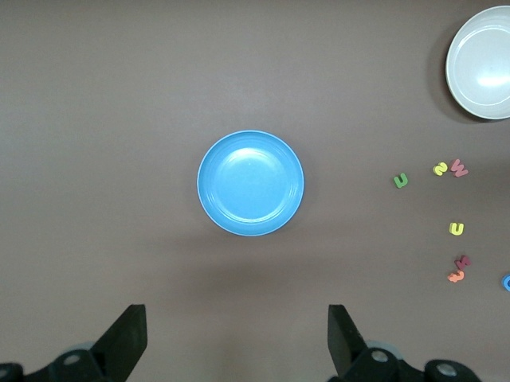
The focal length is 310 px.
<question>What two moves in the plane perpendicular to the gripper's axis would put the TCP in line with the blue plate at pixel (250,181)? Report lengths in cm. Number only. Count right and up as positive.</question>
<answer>(-0.4, 5.0)</answer>
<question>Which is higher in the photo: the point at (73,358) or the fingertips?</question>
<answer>the fingertips</answer>
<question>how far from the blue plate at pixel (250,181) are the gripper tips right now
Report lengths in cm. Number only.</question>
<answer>43.6</answer>
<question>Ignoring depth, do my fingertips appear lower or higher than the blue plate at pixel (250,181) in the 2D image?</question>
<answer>lower</answer>
